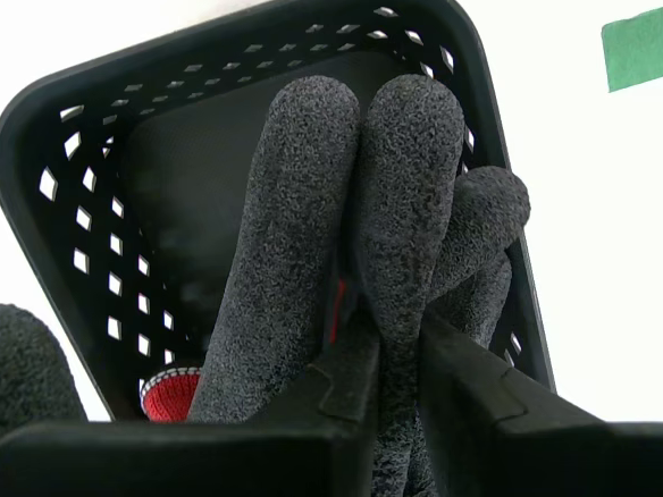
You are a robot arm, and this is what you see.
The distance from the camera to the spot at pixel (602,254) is 0.176 m.
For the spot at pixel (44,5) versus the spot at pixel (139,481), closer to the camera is the spot at pixel (139,481).
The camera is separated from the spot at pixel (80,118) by 0.134 m.
